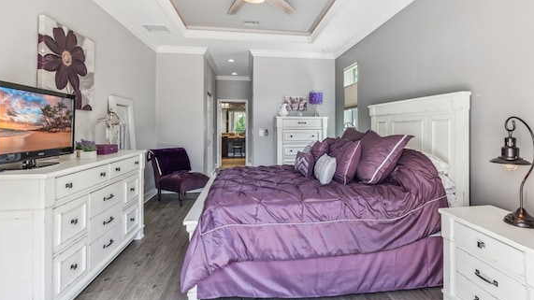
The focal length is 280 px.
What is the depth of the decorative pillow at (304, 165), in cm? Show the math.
Edges: (304, 151), (304, 176)
True size ≈ 24.9 cm
Size in the image = 176 - 151 = 25 px
Depth = focal length * true size / size in the image = 280 * 24.9 / 25 = 278.9 cm
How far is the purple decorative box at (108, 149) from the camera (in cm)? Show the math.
Edges: (96, 149), (118, 148)
True size ≈ 22.2 cm
Size in the image = sqrt((118 - 96)^2 + (149 - 148)^2) = 22 px
Depth = focal length * true size / size in the image = 280 * 22.2 / 22 = 282.5 cm
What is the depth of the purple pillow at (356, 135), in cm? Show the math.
Edges: (341, 137), (368, 130)
True size ≈ 33.4 cm
Size in the image = sqrt((368 - 341)^2 + (137 - 130)^2) = 28 px
Depth = focal length * true size / size in the image = 280 * 33.4 / 28 = 334.0 cm
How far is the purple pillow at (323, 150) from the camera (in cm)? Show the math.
Edges: (311, 154), (336, 139)
True size ≈ 31.6 cm
Size in the image = sqrt((336 - 311)^2 + (154 - 139)^2) = 29 px
Depth = focal length * true size / size in the image = 280 * 31.6 / 29 = 305.1 cm
